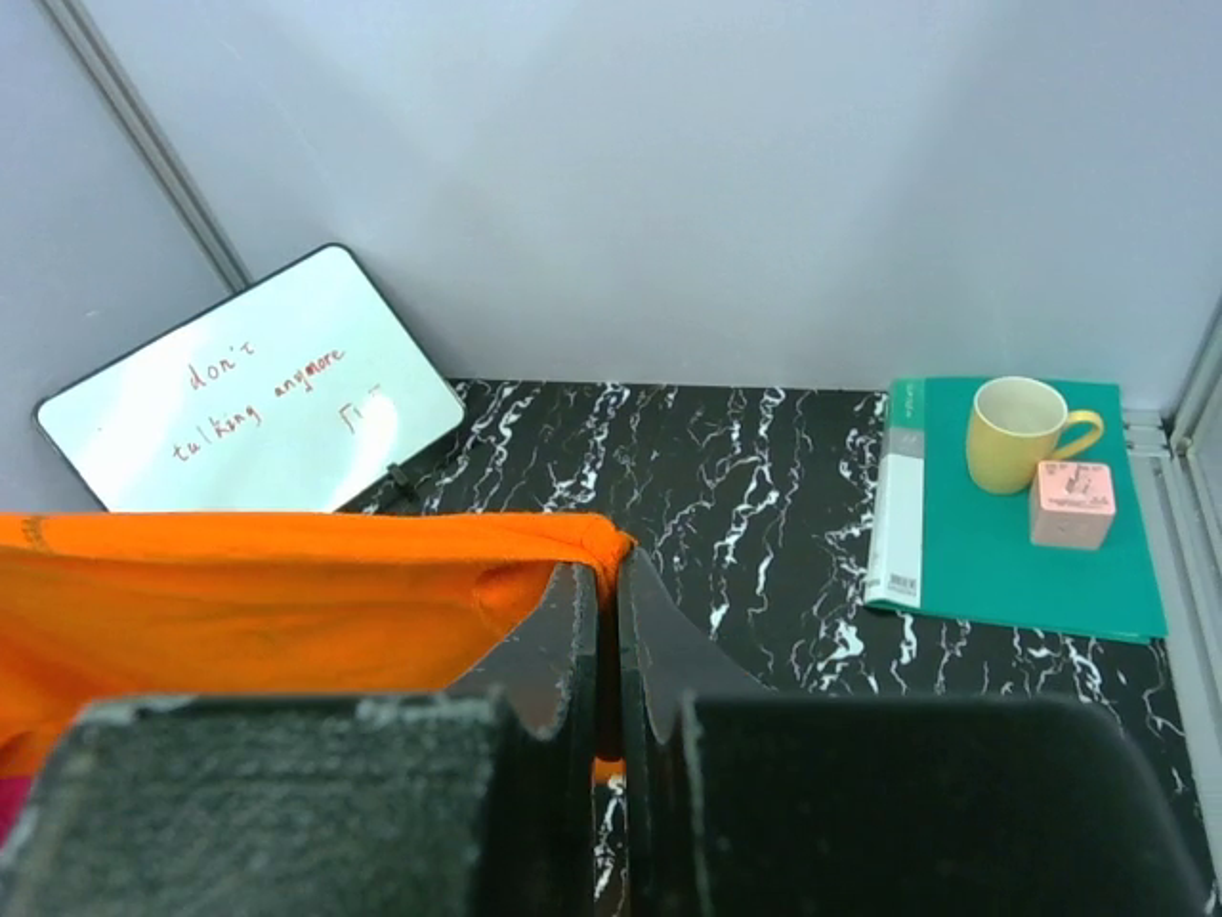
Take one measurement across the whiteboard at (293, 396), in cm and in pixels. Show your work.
Actual span: about 40.9 cm
Edges: (101, 503), (407, 334)
Span in the image = sqrt((407 - 101)^2 + (503 - 334)^2) = 350 px
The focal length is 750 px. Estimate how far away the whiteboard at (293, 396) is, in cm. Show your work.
Distance from the camera = focal length * actual span / span in the image = 750 * 40.9 / 350 = 87.6 cm
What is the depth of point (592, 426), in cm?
97.7
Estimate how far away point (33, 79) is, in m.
0.81
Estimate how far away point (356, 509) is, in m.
0.95
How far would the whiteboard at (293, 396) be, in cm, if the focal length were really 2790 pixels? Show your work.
Distance from the camera = focal length * actual span / span in the image = 2790 * 40.9 / 350 = 326.0 cm
